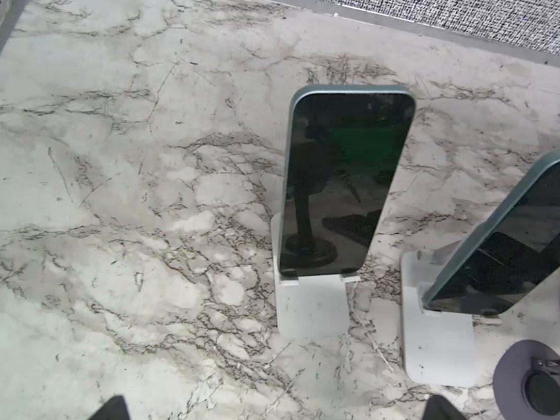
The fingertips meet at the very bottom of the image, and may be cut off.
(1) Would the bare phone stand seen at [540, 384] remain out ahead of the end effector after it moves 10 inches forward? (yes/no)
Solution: No
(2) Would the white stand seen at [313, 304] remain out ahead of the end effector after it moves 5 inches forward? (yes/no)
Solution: Yes
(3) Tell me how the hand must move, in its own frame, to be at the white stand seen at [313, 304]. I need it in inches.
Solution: Right 1.5 inches, down 4.7 inches, forward 7.1 inches
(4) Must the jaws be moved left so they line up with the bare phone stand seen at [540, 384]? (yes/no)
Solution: No
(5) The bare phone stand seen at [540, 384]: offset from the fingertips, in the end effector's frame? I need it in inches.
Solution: Right 9.5 inches, down 6.9 inches, forward 5.9 inches
